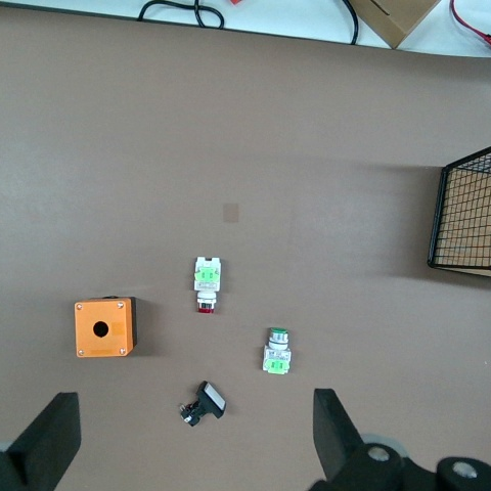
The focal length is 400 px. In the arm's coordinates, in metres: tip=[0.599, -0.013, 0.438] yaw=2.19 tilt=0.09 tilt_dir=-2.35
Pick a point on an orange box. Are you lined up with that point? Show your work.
Orange box: pixel (105, 322)
Spot straight below the gripper: (223, 290)
Error right in the image ~ -0.161 m
Error up in the image ~ -0.034 m
Image right, in the arm's axes = (cos(yaw), sin(yaw)) = (cos(2.19), sin(2.19)) = (-0.580, 0.814)
Image up, in the arm's axes = (-sin(yaw), cos(yaw)) = (-0.814, -0.580)
Move = error right * image right + error up * image up = -0.161 * (-0.580, 0.814) + (-0.034) * (-0.814, -0.580) = (0.121, -0.111) m
New position = tip + move = (0.599, -0.013) + (0.121, -0.111) = (0.720, -0.124) m
Length of the move = sqrt(0.121**2 + (-0.111)**2) = 0.164 m
Lined up (within 0.02 m)? 0.164 >= 0.02, so no
